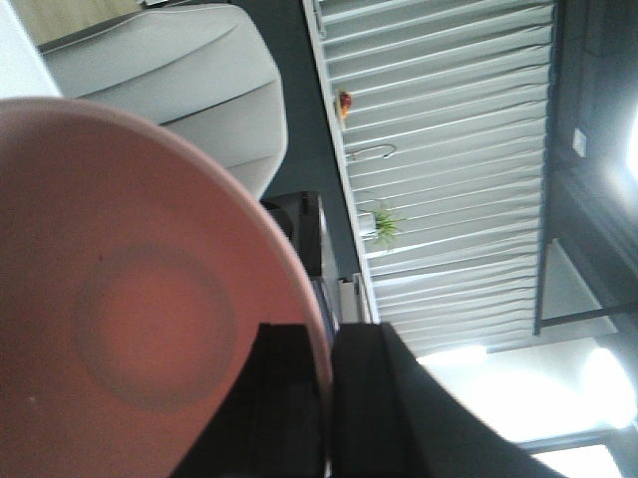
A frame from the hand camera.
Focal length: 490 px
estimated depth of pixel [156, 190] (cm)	15
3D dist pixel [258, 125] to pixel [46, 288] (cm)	95
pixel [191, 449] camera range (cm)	8
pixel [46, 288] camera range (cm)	17
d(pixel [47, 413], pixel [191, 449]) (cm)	12
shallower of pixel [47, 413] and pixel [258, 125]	pixel [47, 413]
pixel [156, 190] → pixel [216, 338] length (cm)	5
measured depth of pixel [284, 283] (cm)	14
